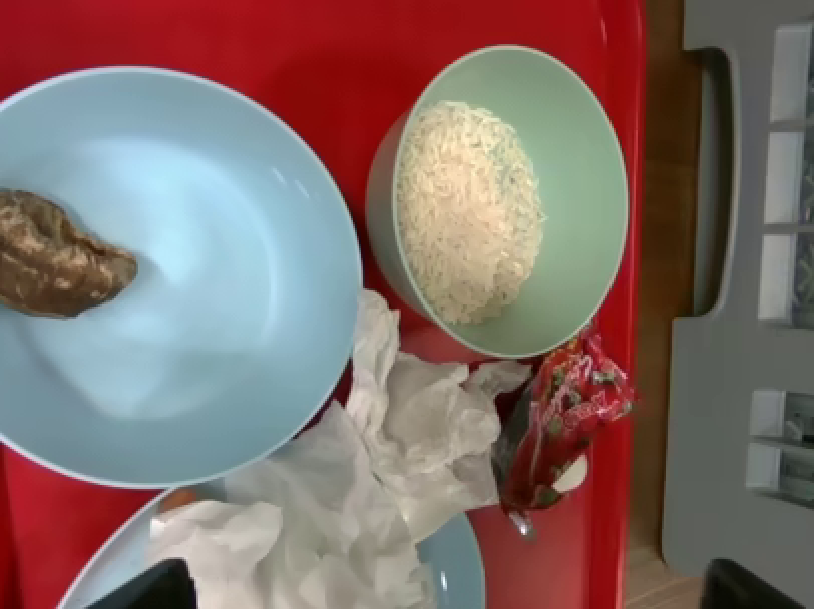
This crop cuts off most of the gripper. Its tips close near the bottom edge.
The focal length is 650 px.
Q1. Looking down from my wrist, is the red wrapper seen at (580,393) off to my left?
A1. Nope.

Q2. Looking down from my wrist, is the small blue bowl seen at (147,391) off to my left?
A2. Yep.

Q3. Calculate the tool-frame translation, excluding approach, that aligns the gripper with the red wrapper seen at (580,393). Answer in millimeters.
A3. The sideways and vertical offset from the gripper's axis to the red wrapper seen at (580,393) is 67 mm right and 94 mm down.

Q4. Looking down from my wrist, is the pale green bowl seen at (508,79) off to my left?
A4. Nope.

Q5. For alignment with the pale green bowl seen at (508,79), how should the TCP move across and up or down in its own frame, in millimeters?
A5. Go 22 mm right and 60 mm up.

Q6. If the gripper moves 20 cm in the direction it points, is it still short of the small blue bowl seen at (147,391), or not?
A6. Nope.

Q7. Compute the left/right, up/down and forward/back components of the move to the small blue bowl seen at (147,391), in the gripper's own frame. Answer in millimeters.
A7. You'd move 107 mm left, 37 mm down and 129 mm forward.

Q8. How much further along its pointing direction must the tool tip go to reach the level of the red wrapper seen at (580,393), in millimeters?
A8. Something like 232 mm.

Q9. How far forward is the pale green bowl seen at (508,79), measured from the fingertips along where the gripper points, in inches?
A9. About 9 in, forward only.

